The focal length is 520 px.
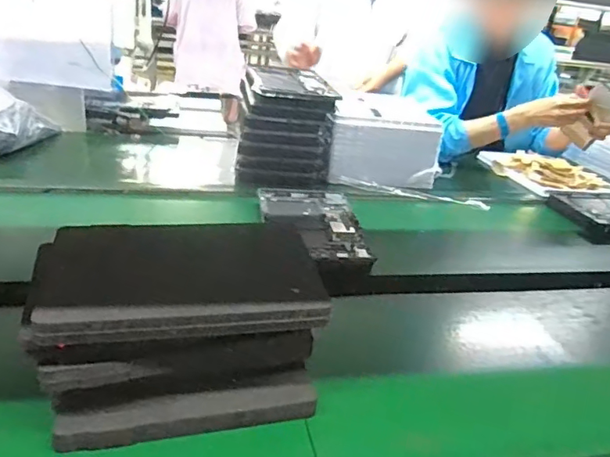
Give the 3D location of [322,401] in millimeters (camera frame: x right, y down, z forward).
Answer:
(18, 181, 542)

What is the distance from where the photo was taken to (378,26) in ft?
4.87

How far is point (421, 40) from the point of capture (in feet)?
4.87

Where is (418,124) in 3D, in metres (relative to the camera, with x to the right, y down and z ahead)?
(0.238, -0.220, 1.090)

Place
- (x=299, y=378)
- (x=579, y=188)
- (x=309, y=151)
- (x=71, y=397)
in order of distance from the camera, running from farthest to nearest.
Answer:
(x=579, y=188), (x=309, y=151), (x=299, y=378), (x=71, y=397)

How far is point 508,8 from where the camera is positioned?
1226mm

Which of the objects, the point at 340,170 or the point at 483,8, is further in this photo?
the point at 483,8

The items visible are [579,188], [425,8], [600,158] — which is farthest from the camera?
[425,8]

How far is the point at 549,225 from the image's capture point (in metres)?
1.05

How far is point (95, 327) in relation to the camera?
1.373ft

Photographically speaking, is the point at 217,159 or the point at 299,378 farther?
the point at 217,159

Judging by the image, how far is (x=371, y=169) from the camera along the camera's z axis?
1.07 m

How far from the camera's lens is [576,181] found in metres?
1.21

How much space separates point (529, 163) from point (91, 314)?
46.36 inches

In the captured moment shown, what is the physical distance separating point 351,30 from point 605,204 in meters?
0.83

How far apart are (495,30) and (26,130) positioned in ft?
3.56

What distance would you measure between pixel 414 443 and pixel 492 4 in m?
1.09

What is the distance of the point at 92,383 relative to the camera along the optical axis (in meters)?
0.44

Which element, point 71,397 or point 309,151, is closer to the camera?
point 71,397

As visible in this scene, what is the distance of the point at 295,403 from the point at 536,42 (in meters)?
1.21

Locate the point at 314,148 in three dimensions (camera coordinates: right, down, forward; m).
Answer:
(0.020, -0.161, 1.040)

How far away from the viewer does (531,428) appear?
543 millimetres

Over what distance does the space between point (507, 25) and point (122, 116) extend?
96.5cm
